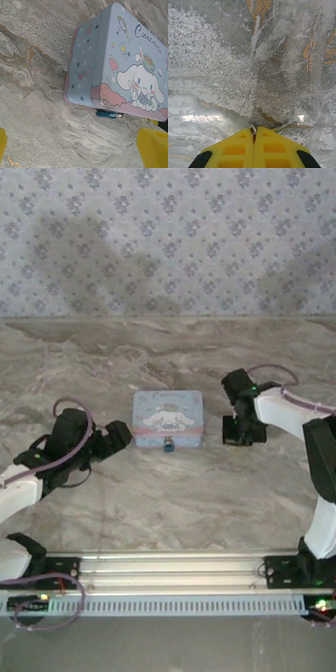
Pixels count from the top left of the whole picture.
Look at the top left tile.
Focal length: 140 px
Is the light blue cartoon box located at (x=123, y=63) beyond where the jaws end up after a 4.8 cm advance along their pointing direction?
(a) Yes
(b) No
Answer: a
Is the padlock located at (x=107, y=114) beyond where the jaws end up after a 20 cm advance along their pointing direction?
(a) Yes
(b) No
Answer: b
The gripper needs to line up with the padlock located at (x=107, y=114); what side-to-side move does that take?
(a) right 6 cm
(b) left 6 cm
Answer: a
